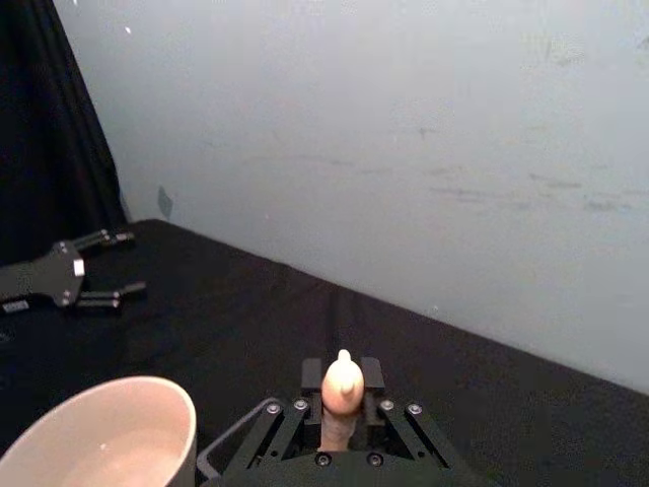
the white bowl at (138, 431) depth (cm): 33.4
